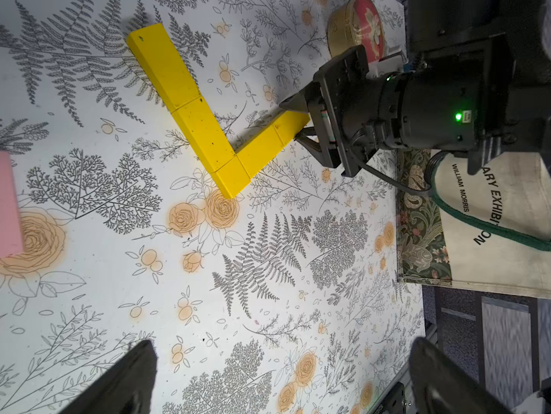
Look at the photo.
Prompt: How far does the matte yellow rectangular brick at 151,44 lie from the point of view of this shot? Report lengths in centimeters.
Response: 21.0 cm

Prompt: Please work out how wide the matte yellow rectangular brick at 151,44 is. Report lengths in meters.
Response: 0.031 m

